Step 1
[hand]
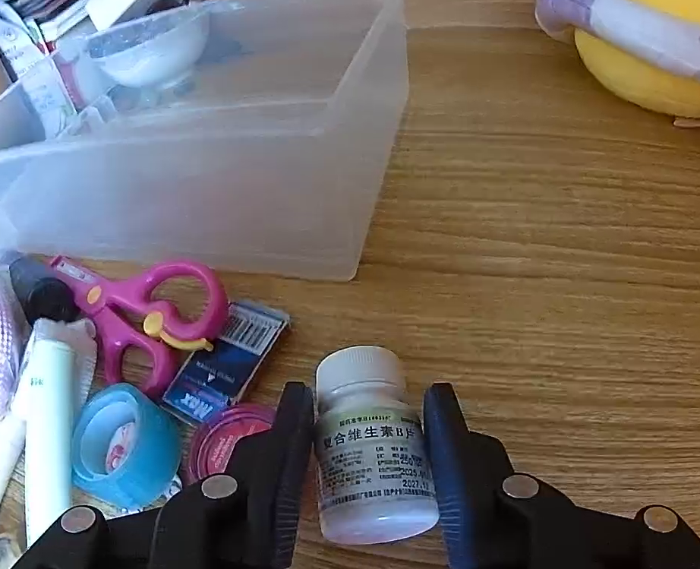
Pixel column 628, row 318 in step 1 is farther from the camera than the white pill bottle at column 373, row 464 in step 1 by 5.3 centimeters.
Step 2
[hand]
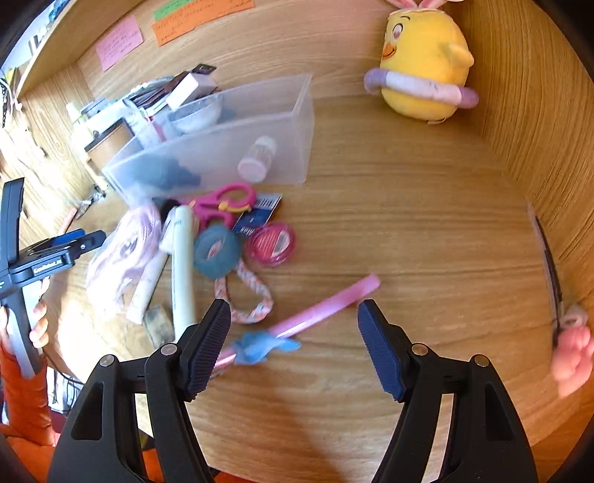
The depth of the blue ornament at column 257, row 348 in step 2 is 11.9 centimeters.
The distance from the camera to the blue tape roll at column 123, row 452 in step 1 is 13.1 centimeters.
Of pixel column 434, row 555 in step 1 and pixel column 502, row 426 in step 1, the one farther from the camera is pixel column 502, row 426 in step 1.
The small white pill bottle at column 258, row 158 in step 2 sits 19.4 centimeters from the camera.
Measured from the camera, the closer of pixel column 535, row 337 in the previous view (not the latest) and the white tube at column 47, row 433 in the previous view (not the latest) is the white tube at column 47, row 433 in the previous view (not the latest).
